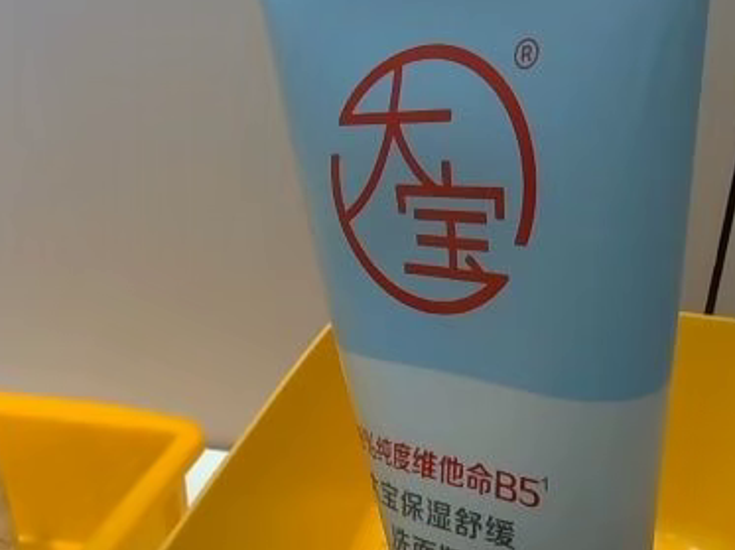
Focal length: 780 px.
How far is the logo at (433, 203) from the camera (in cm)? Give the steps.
Real span: about 3.5 cm
Edges: (433, 44), (433, 312)
Span in pixels = 312 - 44 = 268 px
Distance = focal length * real span / span in pixels = 780 * 3.5 / 268 = 10.2 cm
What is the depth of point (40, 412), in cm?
32.3
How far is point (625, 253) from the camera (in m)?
0.098
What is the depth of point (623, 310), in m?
0.101
